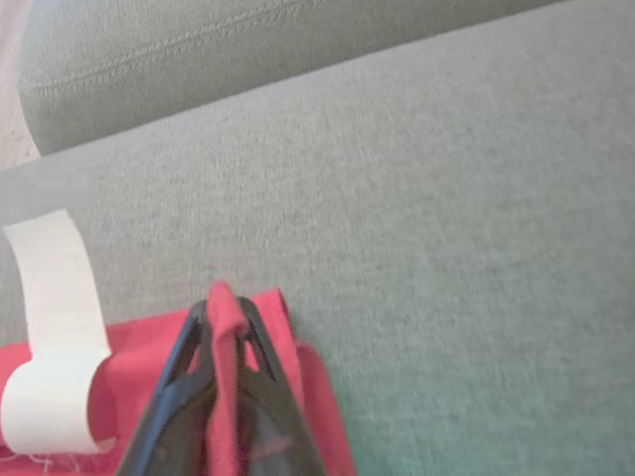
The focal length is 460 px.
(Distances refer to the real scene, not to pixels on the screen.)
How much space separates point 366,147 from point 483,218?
60 millimetres

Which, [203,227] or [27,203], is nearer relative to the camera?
[203,227]

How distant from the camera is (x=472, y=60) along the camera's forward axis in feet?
0.801

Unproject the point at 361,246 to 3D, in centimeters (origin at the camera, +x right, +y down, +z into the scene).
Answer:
(1.6, 0.3, 18.5)

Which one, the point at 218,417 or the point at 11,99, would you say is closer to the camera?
the point at 218,417

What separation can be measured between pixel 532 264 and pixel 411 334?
0.151 ft

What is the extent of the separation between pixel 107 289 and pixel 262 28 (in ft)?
0.814

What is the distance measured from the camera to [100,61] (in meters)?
0.370

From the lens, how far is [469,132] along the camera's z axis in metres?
0.211

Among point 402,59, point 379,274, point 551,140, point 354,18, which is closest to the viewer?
point 379,274

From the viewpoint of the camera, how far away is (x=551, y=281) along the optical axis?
0.165 meters

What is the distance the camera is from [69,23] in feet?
1.259

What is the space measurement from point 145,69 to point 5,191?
0.157m

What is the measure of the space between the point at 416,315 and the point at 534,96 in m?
0.114

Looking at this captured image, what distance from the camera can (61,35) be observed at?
0.383 m

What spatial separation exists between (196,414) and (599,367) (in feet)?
0.416

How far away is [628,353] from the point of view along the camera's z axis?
0.150 metres

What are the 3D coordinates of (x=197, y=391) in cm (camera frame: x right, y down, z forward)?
(-2.0, 2.6, 7.4)

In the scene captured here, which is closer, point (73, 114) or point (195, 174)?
point (195, 174)

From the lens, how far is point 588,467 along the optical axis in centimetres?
13.5

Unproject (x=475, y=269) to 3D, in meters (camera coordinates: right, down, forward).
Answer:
(0.053, 0.011, 0.172)

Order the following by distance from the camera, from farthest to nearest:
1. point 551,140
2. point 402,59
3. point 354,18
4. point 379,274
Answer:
1. point 354,18
2. point 402,59
3. point 551,140
4. point 379,274

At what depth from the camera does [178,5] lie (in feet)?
1.193
